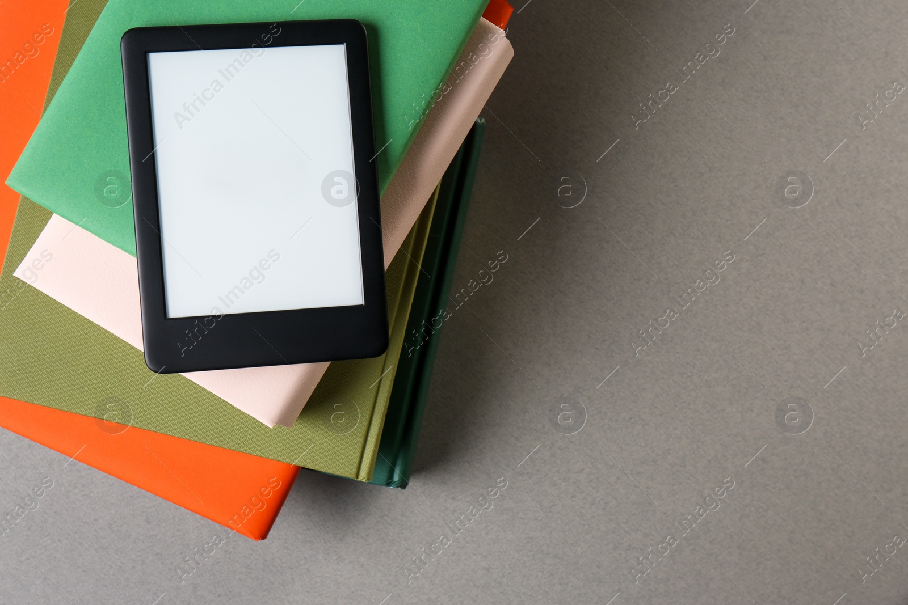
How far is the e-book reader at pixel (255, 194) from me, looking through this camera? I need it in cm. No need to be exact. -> 33 cm, roughly.
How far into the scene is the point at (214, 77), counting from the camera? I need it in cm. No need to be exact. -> Somewhere near 32 cm.
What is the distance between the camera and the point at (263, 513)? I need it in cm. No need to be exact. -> 43 cm from the camera.
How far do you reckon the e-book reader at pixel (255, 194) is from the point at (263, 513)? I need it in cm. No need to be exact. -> Close to 21 cm.
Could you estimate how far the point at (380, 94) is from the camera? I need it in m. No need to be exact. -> 0.34 m, roughly.
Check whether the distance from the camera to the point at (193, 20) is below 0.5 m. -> Yes
